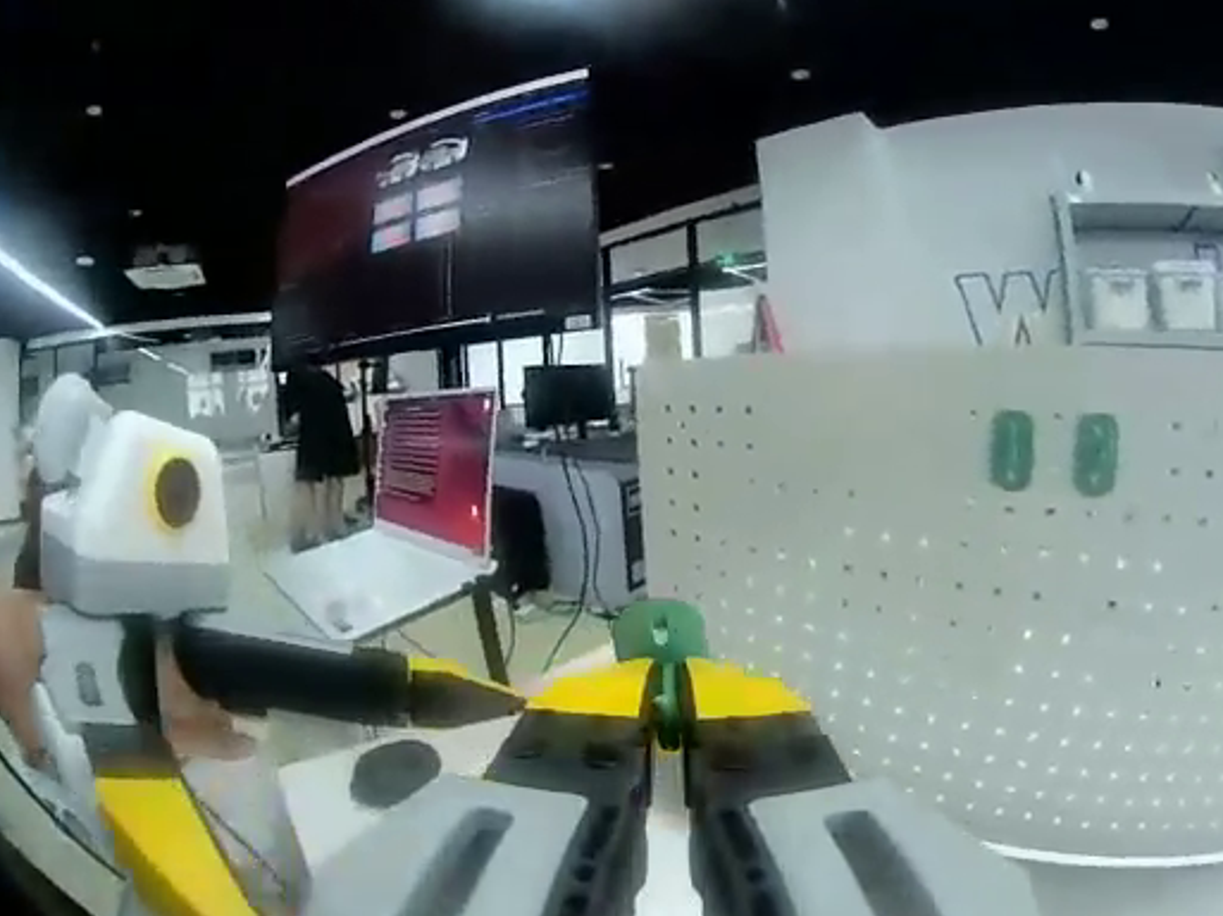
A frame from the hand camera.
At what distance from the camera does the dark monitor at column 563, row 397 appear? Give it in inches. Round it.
120 inches
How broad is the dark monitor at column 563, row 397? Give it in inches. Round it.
14 inches
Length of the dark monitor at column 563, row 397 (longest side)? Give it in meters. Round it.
0.56 meters
